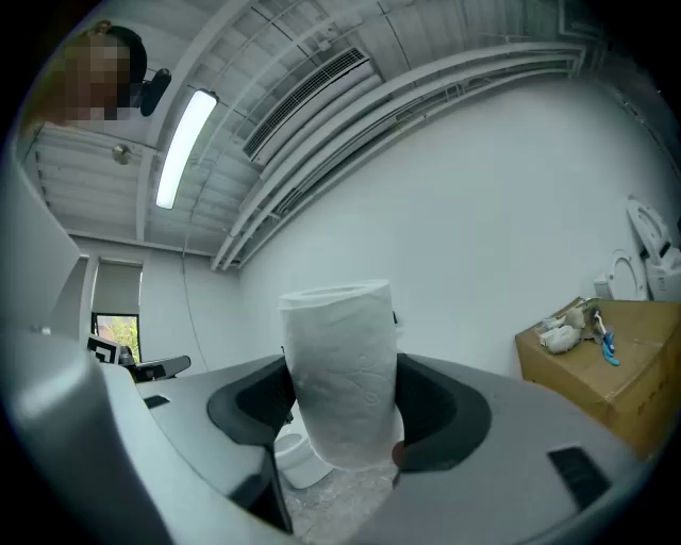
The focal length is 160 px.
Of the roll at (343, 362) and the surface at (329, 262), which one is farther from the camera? surface at (329, 262)
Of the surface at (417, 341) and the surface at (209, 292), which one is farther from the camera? surface at (209, 292)
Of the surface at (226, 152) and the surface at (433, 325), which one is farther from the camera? surface at (226, 152)
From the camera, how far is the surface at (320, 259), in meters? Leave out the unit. 1.63
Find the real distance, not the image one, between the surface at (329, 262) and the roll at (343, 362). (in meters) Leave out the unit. 1.50
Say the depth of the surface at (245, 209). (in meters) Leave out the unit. 1.61
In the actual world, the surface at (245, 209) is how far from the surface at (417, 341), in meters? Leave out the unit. 2.14
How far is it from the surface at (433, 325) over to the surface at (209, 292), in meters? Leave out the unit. 2.95
